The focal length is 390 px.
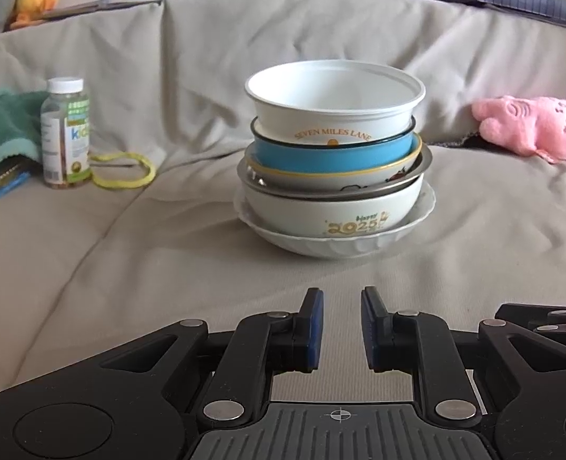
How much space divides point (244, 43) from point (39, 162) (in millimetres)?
390

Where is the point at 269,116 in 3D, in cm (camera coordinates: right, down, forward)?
(-1.1, -8.1, 27.7)

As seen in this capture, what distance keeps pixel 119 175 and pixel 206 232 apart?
297 millimetres

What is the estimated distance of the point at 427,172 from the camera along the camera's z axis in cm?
49.8

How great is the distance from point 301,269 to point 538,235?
0.783 ft

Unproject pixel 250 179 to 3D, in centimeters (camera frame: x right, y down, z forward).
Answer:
(-2.6, -4.0, 31.7)

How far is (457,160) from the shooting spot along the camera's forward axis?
0.544 metres

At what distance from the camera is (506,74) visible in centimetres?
62.2

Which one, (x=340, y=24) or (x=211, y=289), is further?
(x=340, y=24)

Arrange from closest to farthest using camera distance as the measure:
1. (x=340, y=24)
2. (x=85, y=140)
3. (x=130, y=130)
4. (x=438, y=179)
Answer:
(x=438, y=179)
(x=85, y=140)
(x=340, y=24)
(x=130, y=130)

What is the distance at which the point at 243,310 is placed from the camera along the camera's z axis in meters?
0.278

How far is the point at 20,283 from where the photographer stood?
320mm

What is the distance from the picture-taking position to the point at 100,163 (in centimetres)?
63.4

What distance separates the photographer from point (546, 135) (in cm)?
55.6

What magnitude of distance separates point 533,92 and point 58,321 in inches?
32.84

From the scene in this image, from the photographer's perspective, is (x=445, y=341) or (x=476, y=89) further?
(x=476, y=89)

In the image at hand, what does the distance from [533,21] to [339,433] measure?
2.769 feet

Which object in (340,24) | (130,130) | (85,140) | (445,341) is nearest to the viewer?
(445,341)

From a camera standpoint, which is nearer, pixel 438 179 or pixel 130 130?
pixel 438 179

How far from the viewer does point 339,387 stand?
21.4cm

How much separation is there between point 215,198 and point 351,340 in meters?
0.265

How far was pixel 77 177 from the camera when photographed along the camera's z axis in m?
0.536

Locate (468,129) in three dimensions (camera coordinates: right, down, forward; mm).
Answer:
(336, -182, 644)
